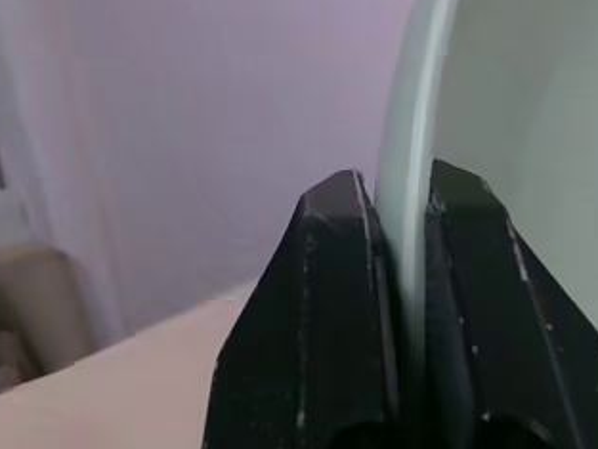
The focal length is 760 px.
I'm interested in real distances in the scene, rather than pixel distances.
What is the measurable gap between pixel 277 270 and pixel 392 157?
1.9 centimetres

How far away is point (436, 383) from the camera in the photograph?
69mm

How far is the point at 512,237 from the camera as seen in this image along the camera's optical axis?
7.3cm

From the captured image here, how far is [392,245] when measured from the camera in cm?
7.6

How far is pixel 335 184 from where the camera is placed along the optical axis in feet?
0.267

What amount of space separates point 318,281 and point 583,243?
77 millimetres

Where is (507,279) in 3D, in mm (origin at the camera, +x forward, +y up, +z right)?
(69, -5, 19)

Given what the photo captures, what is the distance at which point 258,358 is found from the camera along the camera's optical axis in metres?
0.066

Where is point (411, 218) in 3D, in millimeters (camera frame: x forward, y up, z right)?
(76, 1, 11)

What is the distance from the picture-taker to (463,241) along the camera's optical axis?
72 millimetres

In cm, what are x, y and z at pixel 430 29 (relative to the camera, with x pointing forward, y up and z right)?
(8.1, 2.1, 1.5)

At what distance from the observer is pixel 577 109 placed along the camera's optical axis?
13.5cm

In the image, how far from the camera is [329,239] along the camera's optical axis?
73 mm

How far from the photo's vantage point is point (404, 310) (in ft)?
0.243
